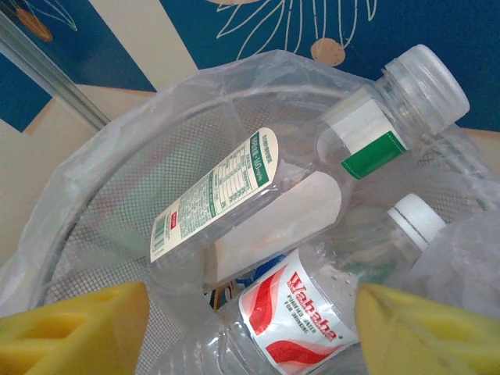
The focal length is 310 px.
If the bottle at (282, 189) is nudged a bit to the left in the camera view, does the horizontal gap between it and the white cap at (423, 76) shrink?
no
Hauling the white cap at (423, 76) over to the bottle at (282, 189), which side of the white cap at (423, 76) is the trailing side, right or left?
right
